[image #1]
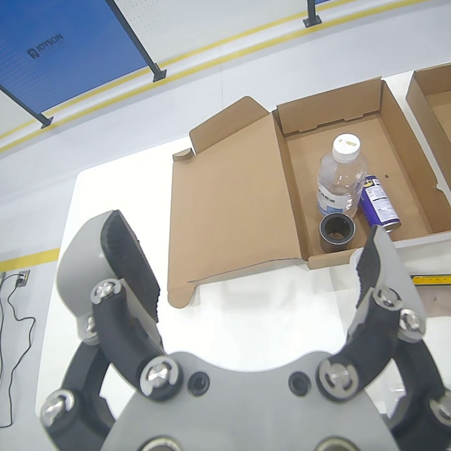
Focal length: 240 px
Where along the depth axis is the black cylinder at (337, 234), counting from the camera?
372 mm.
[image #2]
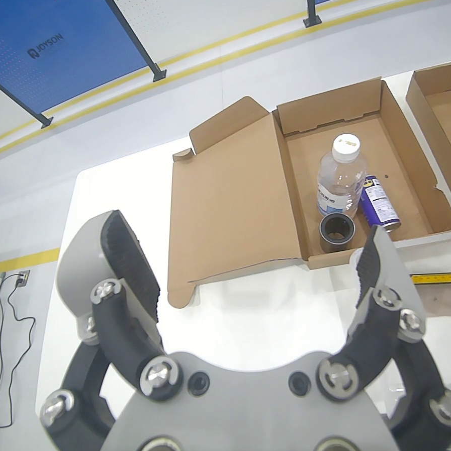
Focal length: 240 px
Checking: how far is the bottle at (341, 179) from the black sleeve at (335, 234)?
103 mm.
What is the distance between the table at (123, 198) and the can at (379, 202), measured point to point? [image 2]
565 mm.
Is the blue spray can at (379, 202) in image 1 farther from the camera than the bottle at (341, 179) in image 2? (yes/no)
Yes.
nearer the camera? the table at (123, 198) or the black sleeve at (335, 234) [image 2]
The black sleeve.
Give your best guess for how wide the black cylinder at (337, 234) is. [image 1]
52 mm.
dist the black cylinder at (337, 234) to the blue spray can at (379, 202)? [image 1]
85 mm.
